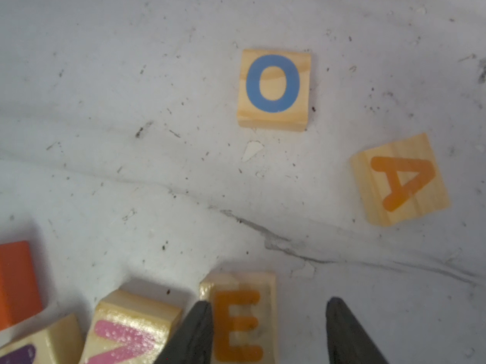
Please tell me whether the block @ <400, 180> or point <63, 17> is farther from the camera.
Point <63, 17>
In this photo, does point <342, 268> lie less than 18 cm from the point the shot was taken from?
Yes
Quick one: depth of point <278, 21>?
12.4 cm
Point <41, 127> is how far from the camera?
13.1 cm
